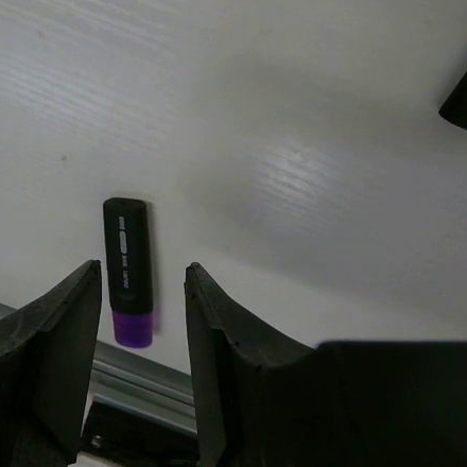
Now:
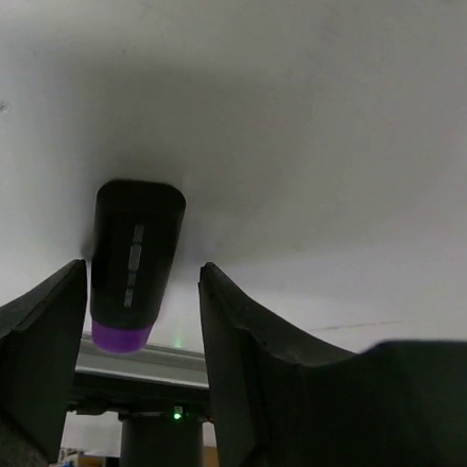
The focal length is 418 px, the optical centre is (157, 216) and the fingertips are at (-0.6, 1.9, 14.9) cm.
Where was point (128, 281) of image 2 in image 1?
[123, 263]
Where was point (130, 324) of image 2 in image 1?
[131, 306]
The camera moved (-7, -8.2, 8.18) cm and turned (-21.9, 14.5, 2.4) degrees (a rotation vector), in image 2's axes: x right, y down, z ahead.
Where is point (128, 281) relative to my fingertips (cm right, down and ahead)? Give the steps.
In image 1: (123, 263)
Lens distortion: small
Corrected for the turn = (123, 263) rotated by (21.9, -14.5, -2.4) degrees = (6, 101)
Shift in y = 101 - 281 = -180 px
Pixels from centre = 101 - 216 = -115 px
Depth = (focal length * move down - pixels from centre * move ahead) / shift = (418 * (-8.2) - (-115) * 8.18) / (-180) = (-3427.6 - (-940.7)) / (-180) = -2486.9 / (-180) = 13.8 cm
Right of the camera = (x - centre x) * depth / focal length = (128 - 157) * 13.8 / 418 = -1.0 cm
Down from the camera = (y - centre y) * depth / focal length = (281 - 216) * 13.8 / 418 = 2.1 cm
From the fingertips = (right, down, depth) - fingertips = (-1.0, 2.1, 13.8) - (-0.6, 1.9, 14.9) = (-0.4, 0.2, -1.1) cm
Between the fingers? yes
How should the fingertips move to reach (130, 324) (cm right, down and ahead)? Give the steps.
In image 1: (131, 306)
Lens distortion: small
Corrected for the turn = (131, 306) rotated by (21.9, -14.5, -2.4) degrees = (21, 147)
Shift in y = 147 - 324 = -177 px
Pixels from centre = 147 - 216 = -69 px
Depth = (focal length * move down - pixels from centre * move ahead) / shift = (418 * (-8.2) - (-69) * 8.18) / (-177) = (-3427.6 - (-564.42)) / (-177) = -2863.18 / (-177) = 16.2 cm
Right of the camera = (x - centre x) * depth / focal length = (130 - 157) * 16.2 / 418 = -1.0 cm
Down from the camera = (y - centre y) * depth / focal length = (324 - 216) * 16.2 / 418 = 4.2 cm
From the fingertips = (right, down, depth) - fingertips = (-1.0, 4.2, 16.2) - (-0.6, 1.9, 14.9) = (-0.4, 2.3, 1.3) cm
Between the fingers? no
